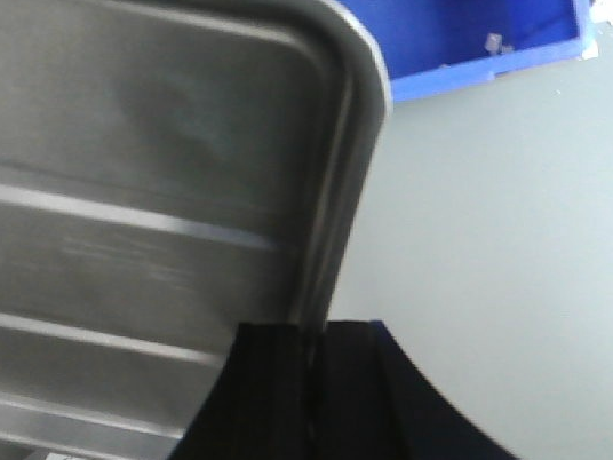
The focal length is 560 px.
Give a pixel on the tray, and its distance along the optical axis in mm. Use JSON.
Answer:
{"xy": [111, 123], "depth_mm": 115}

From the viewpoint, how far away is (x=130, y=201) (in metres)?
0.127

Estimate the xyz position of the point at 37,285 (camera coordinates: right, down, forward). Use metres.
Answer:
(-0.068, 0.014, 0.145)

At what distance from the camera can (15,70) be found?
112mm

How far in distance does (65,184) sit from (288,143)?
0.174 ft

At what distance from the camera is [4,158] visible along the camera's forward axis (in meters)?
0.126

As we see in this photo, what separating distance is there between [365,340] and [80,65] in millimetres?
76

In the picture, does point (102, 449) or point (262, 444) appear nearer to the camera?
point (262, 444)

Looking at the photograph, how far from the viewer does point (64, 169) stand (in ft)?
0.410

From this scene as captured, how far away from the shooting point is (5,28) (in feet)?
0.351

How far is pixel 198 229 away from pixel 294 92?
4.1 cm

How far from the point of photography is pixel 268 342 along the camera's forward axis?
10.2cm

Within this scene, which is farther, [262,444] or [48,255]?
[48,255]

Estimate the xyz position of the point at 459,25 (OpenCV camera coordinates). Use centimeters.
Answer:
(20.4, -27.4, 75.0)

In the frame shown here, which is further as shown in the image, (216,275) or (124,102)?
(216,275)

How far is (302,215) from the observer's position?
0.123 m

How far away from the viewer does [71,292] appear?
14.5 cm

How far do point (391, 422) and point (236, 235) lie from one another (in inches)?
2.34
